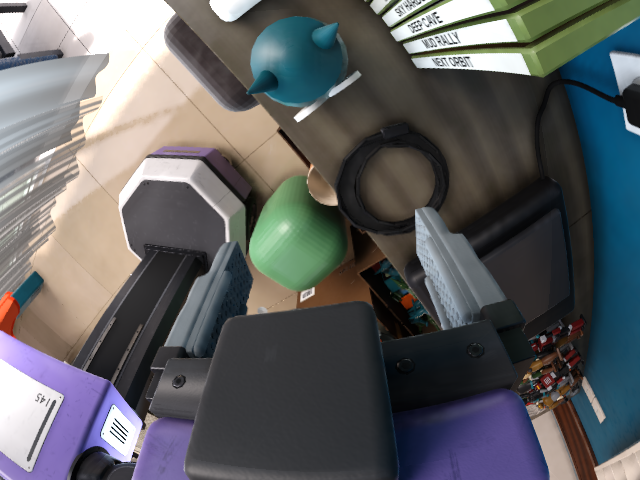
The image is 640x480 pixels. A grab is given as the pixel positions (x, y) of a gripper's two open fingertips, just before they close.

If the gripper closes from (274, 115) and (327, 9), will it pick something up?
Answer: Yes

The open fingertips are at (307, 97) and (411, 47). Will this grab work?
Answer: No

